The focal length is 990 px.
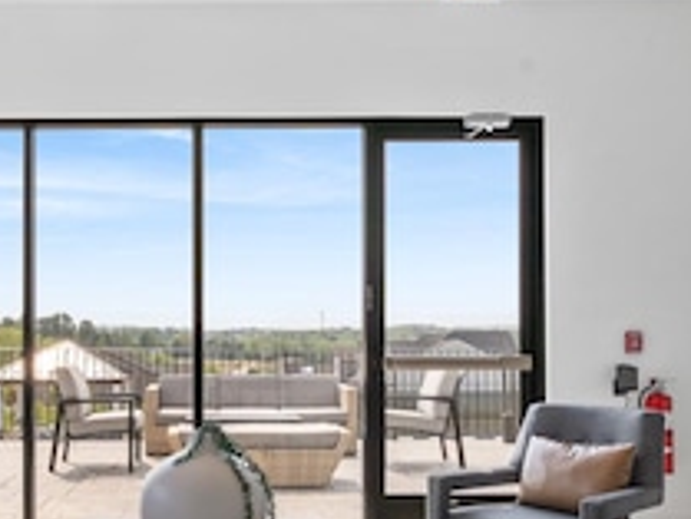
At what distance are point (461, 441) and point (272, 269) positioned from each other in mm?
1391

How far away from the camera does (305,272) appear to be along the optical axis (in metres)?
5.41

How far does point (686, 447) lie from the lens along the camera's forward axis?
5322 millimetres

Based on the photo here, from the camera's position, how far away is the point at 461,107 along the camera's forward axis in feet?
17.4

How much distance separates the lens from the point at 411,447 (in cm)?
529

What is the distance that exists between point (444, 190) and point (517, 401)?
3.87ft

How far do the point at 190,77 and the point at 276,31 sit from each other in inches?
19.6

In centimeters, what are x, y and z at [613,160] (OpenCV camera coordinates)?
(133, -49, 540)

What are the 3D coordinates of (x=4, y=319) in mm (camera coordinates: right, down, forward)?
(-1817, 314, 5069)

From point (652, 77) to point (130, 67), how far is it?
267cm

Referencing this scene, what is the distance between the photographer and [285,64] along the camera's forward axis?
5.21 meters

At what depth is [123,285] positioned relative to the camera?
17.3ft

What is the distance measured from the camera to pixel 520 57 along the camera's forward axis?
537 centimetres

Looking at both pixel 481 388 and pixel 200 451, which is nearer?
pixel 200 451

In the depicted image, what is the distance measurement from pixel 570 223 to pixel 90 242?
250 cm

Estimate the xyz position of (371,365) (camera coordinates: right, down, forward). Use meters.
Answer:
(0.12, 0.56, 5.24)

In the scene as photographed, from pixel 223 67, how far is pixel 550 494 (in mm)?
2687

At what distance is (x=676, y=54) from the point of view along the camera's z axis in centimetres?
546

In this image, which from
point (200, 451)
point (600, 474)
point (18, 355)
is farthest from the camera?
point (18, 355)

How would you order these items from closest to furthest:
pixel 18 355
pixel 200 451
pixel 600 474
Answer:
pixel 200 451 < pixel 600 474 < pixel 18 355

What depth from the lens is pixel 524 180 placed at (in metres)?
5.44

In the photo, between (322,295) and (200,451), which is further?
(322,295)
